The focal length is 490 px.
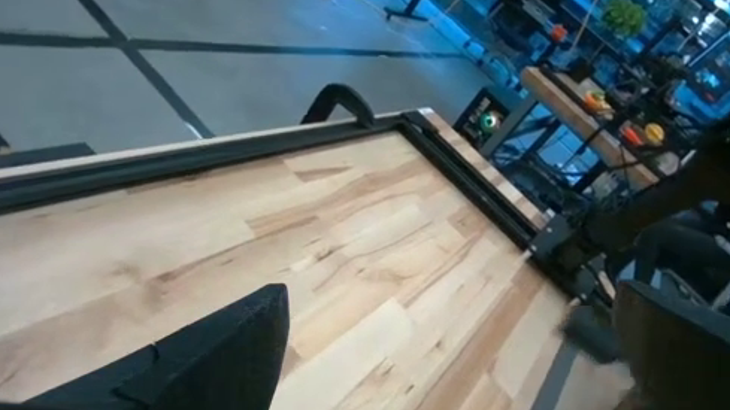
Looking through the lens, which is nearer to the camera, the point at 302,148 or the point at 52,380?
the point at 52,380

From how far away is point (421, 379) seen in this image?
18.79 inches

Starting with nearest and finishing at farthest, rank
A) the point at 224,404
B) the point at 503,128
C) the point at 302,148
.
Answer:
the point at 224,404
the point at 302,148
the point at 503,128

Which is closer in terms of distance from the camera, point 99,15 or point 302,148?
point 302,148

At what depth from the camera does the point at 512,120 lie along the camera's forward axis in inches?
87.30

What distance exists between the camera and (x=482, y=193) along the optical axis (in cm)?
84.5

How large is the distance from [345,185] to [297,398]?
0.322m

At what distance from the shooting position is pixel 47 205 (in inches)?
16.17

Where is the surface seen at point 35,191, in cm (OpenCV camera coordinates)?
(-25.6, -1.0, 40.0)

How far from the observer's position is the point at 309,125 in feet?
2.287

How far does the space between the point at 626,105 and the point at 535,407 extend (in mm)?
1564

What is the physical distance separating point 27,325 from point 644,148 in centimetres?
218.0

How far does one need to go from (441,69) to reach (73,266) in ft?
14.417

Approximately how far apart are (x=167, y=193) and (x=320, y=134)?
0.861 ft

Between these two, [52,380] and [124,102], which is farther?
[124,102]

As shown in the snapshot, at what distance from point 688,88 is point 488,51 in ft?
7.355

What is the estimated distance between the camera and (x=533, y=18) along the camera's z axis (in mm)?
4267

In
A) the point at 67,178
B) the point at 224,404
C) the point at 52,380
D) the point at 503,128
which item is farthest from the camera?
the point at 503,128

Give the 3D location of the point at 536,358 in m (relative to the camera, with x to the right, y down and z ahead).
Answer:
(0.222, 0.199, 0.600)

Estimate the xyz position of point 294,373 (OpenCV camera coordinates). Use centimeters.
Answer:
(-5.9, 14.4, 41.3)

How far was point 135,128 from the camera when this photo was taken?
187.2 cm

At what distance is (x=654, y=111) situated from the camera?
2.357 metres

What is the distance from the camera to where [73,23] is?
2.146 meters
